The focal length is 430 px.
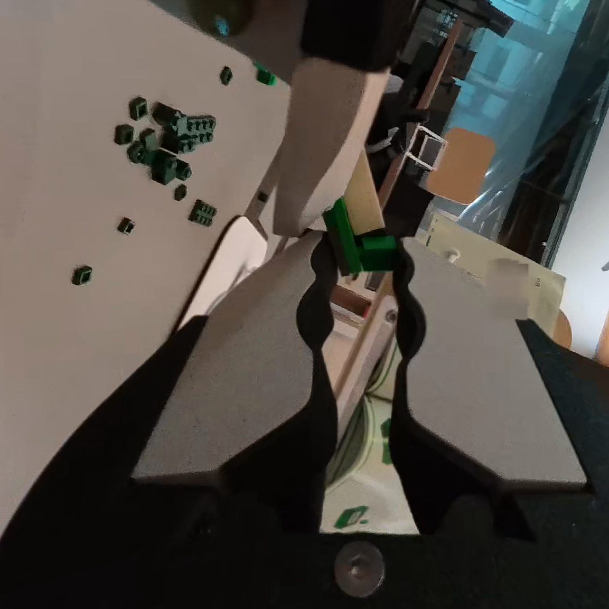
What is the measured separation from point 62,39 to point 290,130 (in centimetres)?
12.1

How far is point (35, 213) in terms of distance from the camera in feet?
0.595

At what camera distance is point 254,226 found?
18.04 inches

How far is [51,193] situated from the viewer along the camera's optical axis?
183 mm

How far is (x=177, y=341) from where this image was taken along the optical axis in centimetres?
9.2

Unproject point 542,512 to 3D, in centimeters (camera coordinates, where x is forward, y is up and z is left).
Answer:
(5.7, -2.9, -3.3)

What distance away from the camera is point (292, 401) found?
7.7 cm

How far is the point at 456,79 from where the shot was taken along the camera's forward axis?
418.0cm

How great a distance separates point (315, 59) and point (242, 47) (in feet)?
0.062

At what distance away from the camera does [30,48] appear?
0.476 feet

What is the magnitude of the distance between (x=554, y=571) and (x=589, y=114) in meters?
5.344

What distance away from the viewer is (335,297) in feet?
8.224

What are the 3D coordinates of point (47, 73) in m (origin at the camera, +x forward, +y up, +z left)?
(0.155, 0.080, 0.086)

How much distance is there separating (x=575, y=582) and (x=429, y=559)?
0.016m

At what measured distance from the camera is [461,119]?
415.6cm

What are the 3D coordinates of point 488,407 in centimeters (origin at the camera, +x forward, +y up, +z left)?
(7.1, -1.8, -3.2)
